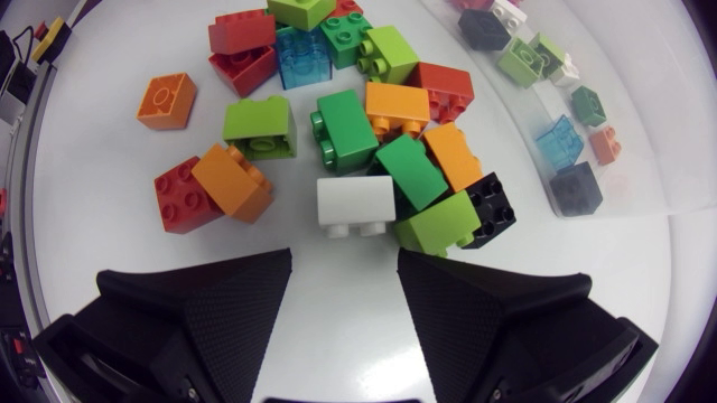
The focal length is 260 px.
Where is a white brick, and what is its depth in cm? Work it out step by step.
Position in the image: (357, 204)
Edge pixels: (319, 208), (395, 205)
Size in the image = sqrt((395 - 319)**2 + (208 - 205)**2) = 76 px
True size ~ 3.1 cm
Depth = focal length * true size / size in the image = 260 * 3.1 / 76 = 10.6 cm
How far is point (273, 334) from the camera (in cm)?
11.5
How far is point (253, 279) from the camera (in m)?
0.075
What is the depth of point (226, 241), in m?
0.125
